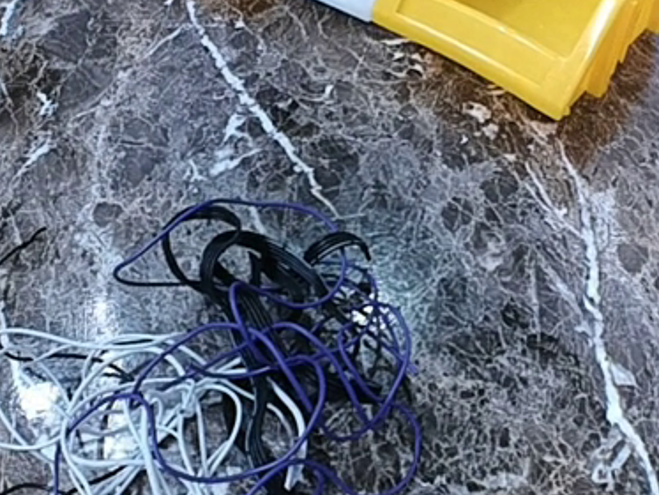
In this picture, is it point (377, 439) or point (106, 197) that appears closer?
point (377, 439)

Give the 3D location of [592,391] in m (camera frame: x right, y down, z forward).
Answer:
(0.106, 0.056, 0.223)

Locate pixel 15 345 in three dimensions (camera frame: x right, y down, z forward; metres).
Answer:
(-0.151, 0.044, 0.262)

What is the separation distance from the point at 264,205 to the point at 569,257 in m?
0.14

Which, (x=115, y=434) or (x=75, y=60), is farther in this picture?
(x=75, y=60)

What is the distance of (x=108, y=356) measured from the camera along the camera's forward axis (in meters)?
0.25

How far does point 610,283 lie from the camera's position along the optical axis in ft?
0.81

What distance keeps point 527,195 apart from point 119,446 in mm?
215

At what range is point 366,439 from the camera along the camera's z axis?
0.22m

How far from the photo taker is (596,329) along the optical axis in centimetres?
23.7

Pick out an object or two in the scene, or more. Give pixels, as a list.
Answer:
- cables (205,451)

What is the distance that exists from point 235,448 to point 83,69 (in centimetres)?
27.9

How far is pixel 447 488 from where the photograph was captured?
20.9 centimetres

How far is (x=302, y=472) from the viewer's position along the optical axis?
21.7cm

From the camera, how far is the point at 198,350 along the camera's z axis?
25.1cm

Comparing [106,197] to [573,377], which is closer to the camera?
[573,377]

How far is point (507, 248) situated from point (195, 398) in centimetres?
14.9

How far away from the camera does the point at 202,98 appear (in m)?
0.34
